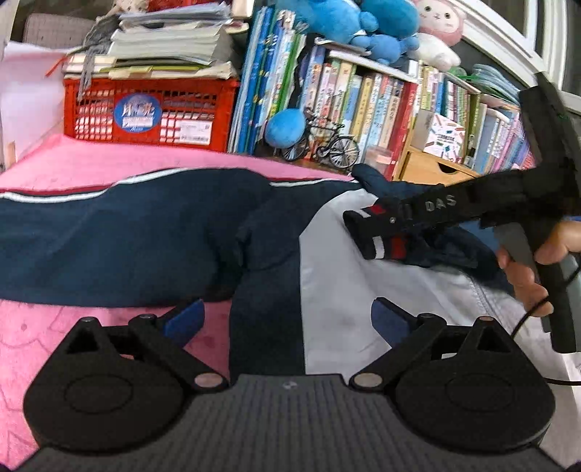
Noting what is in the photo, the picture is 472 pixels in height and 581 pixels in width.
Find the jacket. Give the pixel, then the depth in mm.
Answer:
(345, 261), 221 mm

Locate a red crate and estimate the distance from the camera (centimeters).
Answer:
(145,113), 40.8 centimeters

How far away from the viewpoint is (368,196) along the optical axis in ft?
1.18

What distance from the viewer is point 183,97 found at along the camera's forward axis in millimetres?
406

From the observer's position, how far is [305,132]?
0.49 meters

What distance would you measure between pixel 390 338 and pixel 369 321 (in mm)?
56

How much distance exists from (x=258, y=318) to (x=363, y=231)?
5.05 inches

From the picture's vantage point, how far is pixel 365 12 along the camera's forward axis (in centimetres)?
39.7

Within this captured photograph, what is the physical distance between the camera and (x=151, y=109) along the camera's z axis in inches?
16.03

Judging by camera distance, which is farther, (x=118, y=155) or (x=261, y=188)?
(x=118, y=155)

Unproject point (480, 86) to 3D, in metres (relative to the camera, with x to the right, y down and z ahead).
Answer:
(0.520, -0.409, 0.522)

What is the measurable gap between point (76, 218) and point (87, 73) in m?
0.35

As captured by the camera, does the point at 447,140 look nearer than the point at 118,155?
No

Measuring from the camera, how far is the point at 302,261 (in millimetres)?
209

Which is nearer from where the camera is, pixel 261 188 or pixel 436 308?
pixel 436 308

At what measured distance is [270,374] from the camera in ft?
0.40

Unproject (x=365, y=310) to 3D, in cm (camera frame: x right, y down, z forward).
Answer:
(5.2, 5.1, 17.8)

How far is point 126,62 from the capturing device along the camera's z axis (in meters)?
0.32

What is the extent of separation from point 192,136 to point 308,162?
0.23m
